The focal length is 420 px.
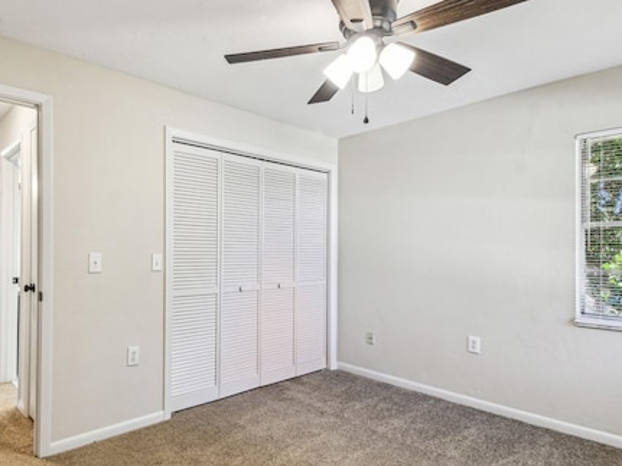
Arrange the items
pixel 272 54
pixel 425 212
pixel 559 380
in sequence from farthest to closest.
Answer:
pixel 425 212, pixel 559 380, pixel 272 54

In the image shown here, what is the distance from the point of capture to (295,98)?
10.2 ft

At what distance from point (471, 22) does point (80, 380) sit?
2.85 m

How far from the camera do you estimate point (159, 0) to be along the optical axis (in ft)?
6.02

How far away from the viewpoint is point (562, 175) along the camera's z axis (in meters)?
2.99

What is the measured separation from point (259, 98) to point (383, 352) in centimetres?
241

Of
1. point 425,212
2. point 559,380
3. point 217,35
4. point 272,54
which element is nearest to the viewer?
point 272,54

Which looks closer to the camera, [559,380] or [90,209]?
[90,209]

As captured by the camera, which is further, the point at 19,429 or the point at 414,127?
the point at 414,127

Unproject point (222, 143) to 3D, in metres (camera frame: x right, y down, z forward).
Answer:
(-0.69, -0.68, 3.17)

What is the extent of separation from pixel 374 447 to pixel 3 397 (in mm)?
2805

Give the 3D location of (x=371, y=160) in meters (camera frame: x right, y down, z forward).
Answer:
(0.53, -0.66, 3.97)

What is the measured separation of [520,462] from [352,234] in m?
2.19

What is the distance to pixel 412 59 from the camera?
1.84 m

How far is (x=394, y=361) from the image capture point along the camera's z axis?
3.72 meters

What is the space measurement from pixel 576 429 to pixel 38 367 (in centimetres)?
333

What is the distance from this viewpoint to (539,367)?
3023mm

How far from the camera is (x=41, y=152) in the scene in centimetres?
219

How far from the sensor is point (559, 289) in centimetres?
297

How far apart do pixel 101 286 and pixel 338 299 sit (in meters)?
2.34

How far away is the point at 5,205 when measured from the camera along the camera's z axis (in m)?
3.24

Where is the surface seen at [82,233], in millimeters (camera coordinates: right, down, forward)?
(-1364, 0, 2328)

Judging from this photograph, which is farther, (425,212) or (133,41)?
(425,212)
